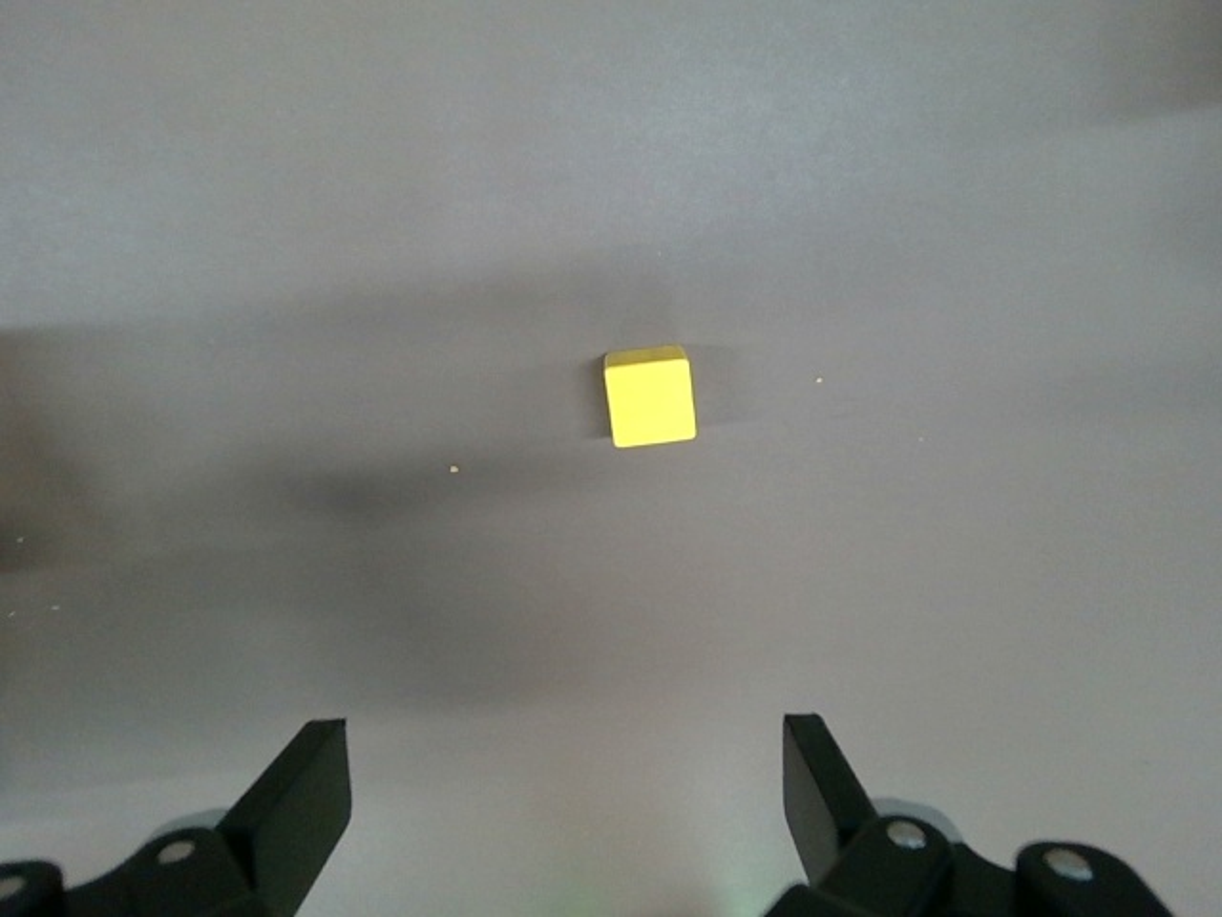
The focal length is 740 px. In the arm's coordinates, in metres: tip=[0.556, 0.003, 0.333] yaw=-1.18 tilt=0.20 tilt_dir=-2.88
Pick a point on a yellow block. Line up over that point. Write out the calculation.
Yellow block: at (652, 402)
Going straight down, the gripper lands at: (606, 397)
Gap right in the picture ≈ 0.028 m
Gap up in the picture ≈ 0.007 m
Picture right, in the arm's axes = (cos(yaw), sin(yaw)) = (cos(-1.18), sin(-1.18)) = (0.381, -0.925)
Picture up, in the arm's axes = (-sin(yaw), cos(yaw)) = (0.925, 0.381)
Move = gap right * picture right + gap up * picture up = 0.028 * (0.381, -0.925) + 0.007 * (0.925, 0.381) = (0.017, -0.023) m
Target = tip + move = (0.556, 0.003) + (0.017, -0.023) = (0.573, -0.020) m
Distance to move = sqrt(0.017^2 + (-0.023)^2) = 0.029 m
Lined up before moving (within 0.02 m)? 0.029 >= 0.02, so no
